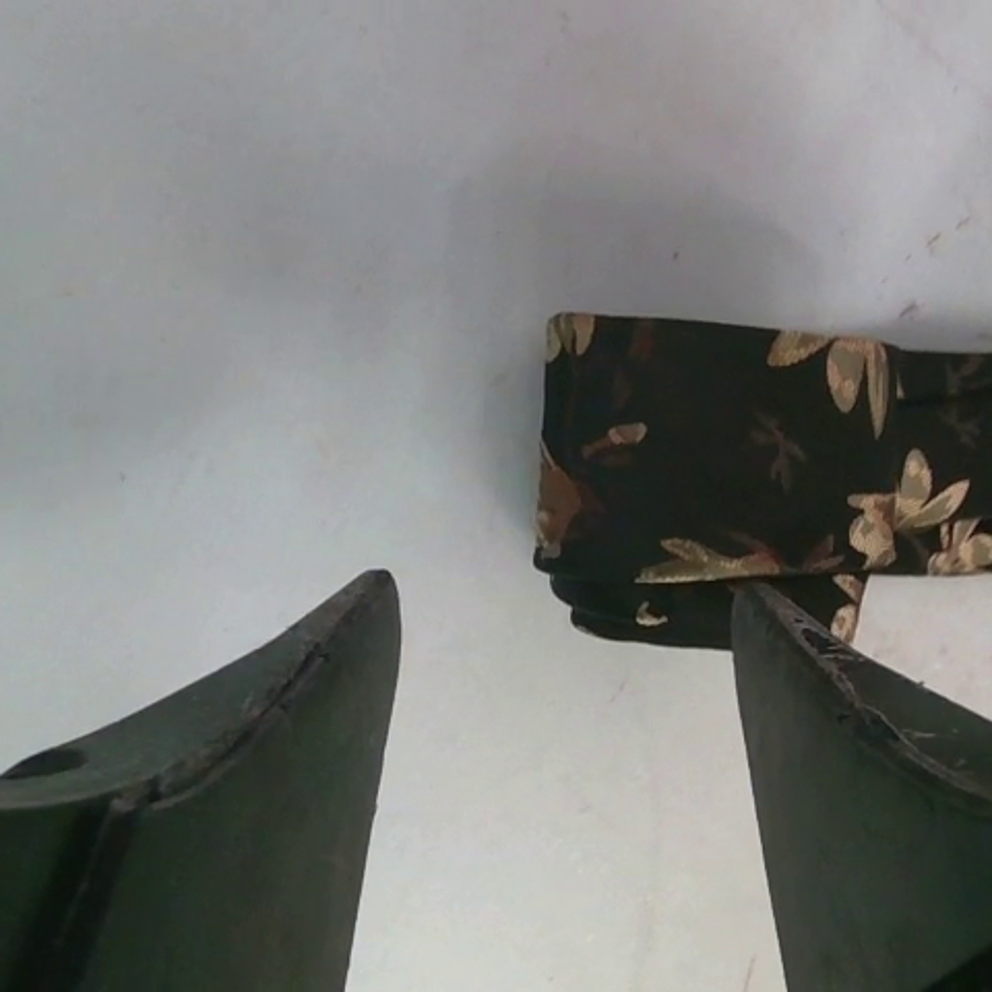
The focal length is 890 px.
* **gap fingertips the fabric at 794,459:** 57mm
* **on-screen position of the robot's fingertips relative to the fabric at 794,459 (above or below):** below
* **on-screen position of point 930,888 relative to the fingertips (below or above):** below
